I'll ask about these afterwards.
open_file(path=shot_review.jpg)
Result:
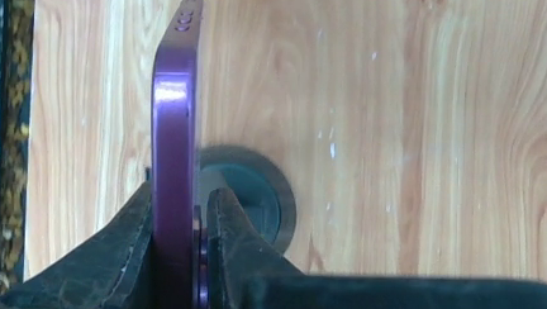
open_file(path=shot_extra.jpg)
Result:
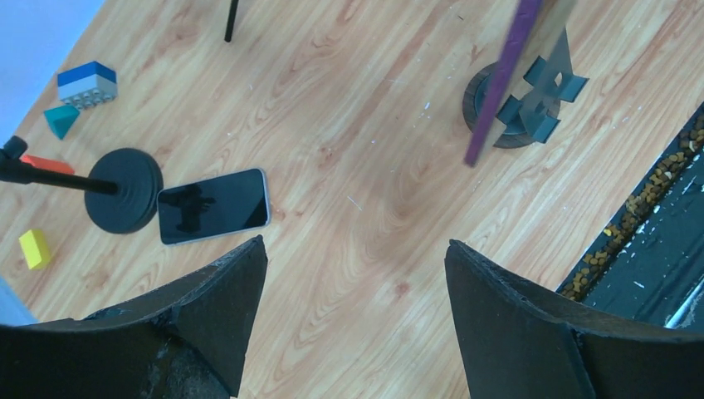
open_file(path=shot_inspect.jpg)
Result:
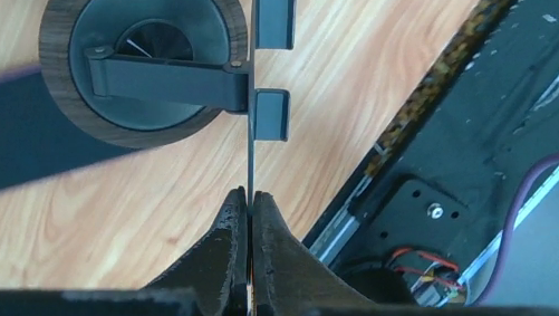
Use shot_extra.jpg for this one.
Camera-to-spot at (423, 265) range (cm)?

37.2 cm.

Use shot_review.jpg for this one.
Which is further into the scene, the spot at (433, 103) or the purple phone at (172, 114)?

The spot at (433, 103).

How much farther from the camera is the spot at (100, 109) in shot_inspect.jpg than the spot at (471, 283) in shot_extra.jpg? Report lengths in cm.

9.2 cm.

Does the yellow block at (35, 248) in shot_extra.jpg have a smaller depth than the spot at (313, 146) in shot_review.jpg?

No.

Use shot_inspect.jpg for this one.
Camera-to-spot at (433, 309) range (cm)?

3.6 cm.

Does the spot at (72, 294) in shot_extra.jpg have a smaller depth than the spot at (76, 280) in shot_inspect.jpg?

No.

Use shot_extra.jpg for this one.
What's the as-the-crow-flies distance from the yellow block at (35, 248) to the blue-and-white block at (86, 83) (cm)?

23.2 cm.

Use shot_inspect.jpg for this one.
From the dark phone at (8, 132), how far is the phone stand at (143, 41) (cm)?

14.3 cm.

